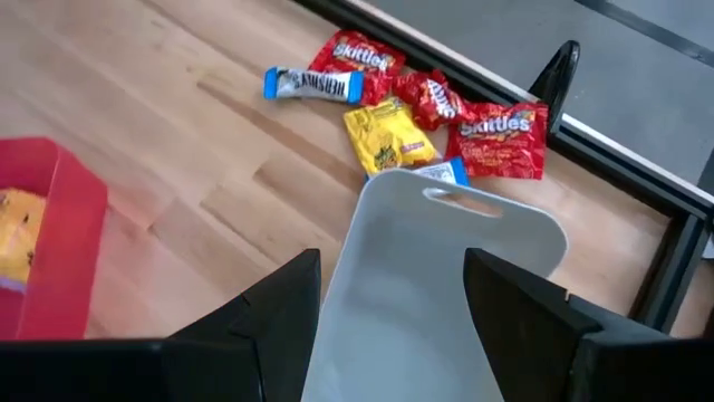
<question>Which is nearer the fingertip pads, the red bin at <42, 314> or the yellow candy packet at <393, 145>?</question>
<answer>The yellow candy packet</answer>
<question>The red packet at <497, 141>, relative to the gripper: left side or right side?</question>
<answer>Right</answer>
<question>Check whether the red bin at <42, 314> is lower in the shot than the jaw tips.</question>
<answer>Yes</answer>
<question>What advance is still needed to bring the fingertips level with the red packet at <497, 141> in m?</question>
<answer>0.221 m</answer>
